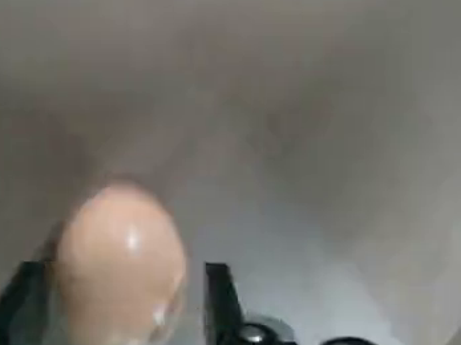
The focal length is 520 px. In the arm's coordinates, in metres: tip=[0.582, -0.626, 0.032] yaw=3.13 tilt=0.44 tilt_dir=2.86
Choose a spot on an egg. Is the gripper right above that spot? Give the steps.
Egg: pixel (121, 266)
Spot straight below the gripper: (127, 287)
Gap right in the image ≈ -0.006 m
Gap up in the image ≈ 0.015 m
Image right, in the arm's axes = (cos(yaw), sin(yaw)) = (cos(3.13), sin(3.13)) = (-1.000, 0.012)
Image up, in the arm's axes = (-sin(yaw), cos(yaw)) = (-0.012, -1.000)
Move = gap right × image right + gap up × image up = -0.006 × (-1.000, 0.012) + 0.015 × (-0.012, -1.000) = (0.006, -0.015) m
Target = tip + move = (0.582, -0.626) + (0.006, -0.015) = (0.588, -0.641) m
Distance to move = √(0.006² + (-0.015)²) = 0.016 m
Lined up (within 0.02 m)? 0.016 < 0.02, so yes
